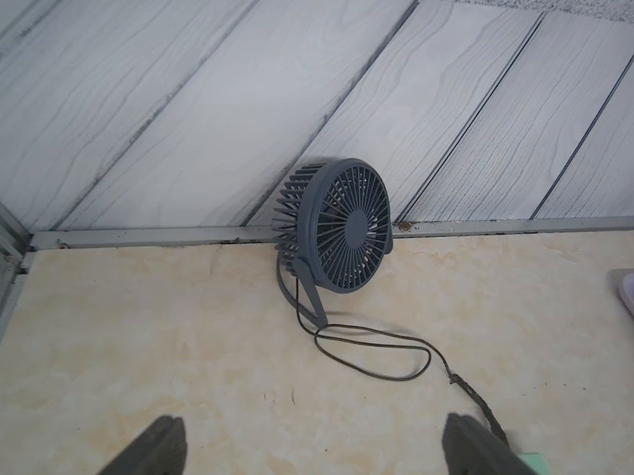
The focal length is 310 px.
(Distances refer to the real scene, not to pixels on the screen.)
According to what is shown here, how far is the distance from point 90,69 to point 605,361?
599mm

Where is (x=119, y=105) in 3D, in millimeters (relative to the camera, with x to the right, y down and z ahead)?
(-174, -108, 266)

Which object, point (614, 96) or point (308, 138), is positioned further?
point (614, 96)

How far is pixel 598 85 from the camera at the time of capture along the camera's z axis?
35.6 cm

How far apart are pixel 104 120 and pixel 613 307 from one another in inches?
24.89

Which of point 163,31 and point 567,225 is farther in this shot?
point 567,225

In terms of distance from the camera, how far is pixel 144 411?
0.895ft

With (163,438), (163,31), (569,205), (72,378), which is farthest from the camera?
(569,205)

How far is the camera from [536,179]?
44.7cm

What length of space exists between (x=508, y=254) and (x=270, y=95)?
1.264 ft

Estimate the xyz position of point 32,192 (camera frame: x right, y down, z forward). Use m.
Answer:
(-0.303, -0.044, 0.315)

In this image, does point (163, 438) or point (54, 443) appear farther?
point (54, 443)

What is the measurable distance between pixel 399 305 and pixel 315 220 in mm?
164

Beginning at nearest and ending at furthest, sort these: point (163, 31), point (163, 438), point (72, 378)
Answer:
1. point (163, 438)
2. point (163, 31)
3. point (72, 378)

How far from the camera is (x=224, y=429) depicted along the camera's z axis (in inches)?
10.82

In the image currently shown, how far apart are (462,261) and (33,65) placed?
488mm

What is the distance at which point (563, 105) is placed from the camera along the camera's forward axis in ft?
1.198

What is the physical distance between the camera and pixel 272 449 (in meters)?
0.273

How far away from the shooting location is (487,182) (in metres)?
0.434

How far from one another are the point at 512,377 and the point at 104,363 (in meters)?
0.427

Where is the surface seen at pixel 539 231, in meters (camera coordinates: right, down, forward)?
(0.342, -0.008, 0.496)

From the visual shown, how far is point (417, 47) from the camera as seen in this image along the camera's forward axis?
287 millimetres

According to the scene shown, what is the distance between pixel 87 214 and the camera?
348 millimetres
